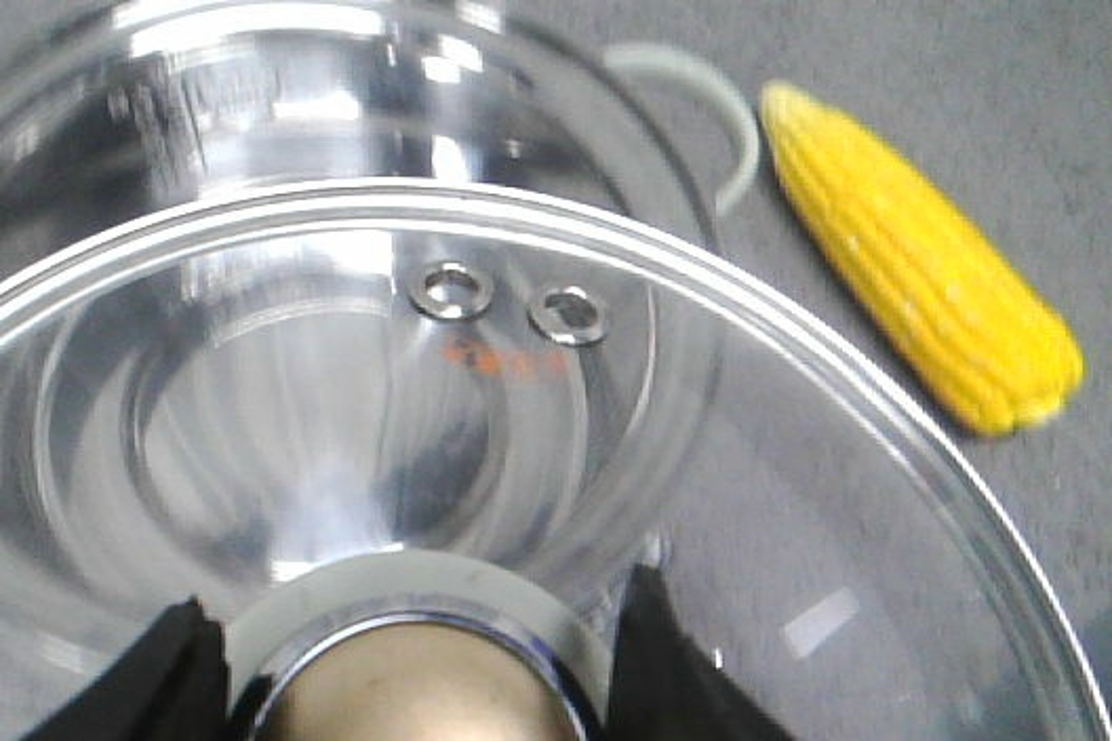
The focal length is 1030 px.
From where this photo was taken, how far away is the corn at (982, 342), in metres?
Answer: Approximately 0.390 m.
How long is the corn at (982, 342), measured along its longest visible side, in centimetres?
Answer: Estimated 17.7 cm.
